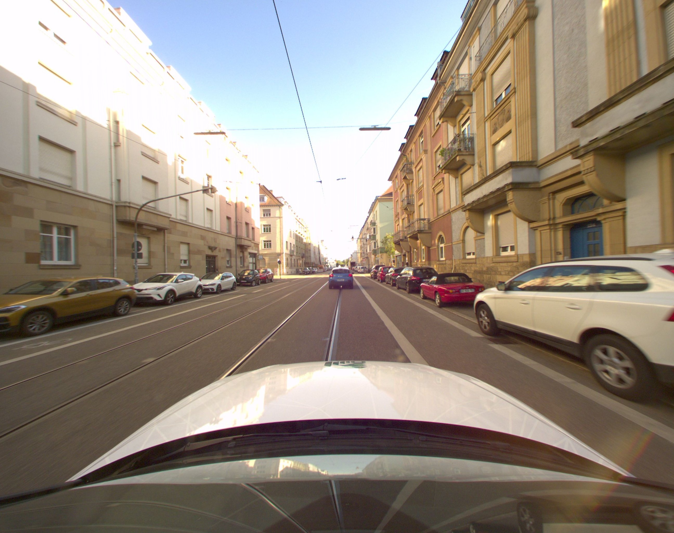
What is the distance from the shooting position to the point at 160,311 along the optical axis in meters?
10.2

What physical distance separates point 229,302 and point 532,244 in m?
13.1

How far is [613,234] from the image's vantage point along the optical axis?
693 centimetres

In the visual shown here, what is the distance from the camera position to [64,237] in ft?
39.0

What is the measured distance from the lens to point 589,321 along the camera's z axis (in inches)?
129

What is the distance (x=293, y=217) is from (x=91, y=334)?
5852cm

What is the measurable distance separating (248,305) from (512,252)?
11.6 meters

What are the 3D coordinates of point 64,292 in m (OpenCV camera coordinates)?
(-8.50, 0.83, 7.74)

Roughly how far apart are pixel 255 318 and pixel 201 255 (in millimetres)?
17633

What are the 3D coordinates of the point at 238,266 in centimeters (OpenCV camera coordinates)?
(-1220, 20, 2991)

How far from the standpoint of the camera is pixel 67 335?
6586mm

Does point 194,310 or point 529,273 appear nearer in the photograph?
point 529,273

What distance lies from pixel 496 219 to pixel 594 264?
377 inches

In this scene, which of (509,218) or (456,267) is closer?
(509,218)

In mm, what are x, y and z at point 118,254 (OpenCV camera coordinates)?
(-12468, -567, 14120)

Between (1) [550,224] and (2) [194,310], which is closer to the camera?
(1) [550,224]

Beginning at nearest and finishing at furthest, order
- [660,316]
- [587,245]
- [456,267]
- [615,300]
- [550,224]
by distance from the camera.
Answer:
[660,316] < [615,300] < [587,245] < [550,224] < [456,267]

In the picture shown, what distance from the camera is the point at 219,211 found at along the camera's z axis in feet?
83.7

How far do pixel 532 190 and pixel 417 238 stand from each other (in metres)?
15.2

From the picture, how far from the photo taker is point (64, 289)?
7.73m

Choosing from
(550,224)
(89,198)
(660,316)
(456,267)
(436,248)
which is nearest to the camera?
(660,316)

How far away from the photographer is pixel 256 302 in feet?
37.5

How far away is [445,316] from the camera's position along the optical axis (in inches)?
307
